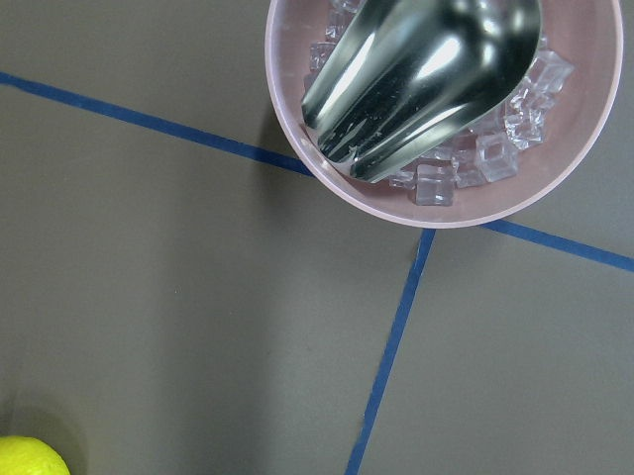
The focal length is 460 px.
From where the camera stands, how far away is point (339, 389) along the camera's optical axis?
0.373 metres

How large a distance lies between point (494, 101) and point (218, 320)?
0.841 ft

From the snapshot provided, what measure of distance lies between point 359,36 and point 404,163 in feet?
0.265

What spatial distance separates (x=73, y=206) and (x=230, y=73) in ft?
0.534

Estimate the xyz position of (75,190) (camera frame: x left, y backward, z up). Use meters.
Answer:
(0.192, -0.363, 0.036)

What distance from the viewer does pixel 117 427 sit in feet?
1.245

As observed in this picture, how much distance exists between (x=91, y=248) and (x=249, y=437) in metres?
0.200

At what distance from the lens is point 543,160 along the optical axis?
0.290m

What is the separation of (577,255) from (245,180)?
268 millimetres

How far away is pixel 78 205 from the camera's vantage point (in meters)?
0.364

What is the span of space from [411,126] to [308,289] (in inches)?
6.08

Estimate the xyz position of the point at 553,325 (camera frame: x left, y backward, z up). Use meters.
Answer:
(-0.187, -0.365, -0.071)

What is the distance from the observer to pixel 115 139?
0.359m

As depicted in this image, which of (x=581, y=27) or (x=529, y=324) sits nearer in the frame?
(x=581, y=27)

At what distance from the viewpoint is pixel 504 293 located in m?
0.364

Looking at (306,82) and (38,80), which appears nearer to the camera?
(306,82)

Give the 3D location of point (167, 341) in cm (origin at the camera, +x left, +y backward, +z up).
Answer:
(12.2, -37.3, -8.6)

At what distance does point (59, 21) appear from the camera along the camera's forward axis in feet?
1.154

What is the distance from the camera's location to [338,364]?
37.2 cm

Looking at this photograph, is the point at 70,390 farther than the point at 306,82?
Yes

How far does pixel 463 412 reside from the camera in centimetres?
37.3
